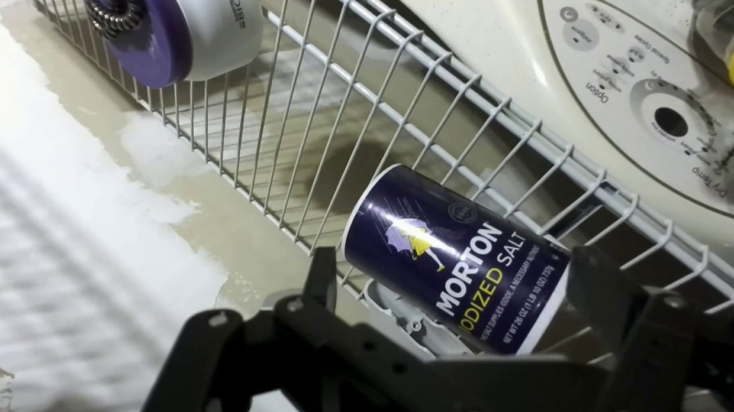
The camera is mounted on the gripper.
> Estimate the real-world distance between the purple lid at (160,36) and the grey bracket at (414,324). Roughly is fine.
roughly 32 cm
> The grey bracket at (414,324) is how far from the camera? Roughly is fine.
Roughly 41 cm.
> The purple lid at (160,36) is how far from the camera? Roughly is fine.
Around 30 cm.
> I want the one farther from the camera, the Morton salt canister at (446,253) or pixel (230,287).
Pixel (230,287).
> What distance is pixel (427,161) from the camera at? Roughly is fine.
About 33 cm from the camera.
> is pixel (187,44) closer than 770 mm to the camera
yep
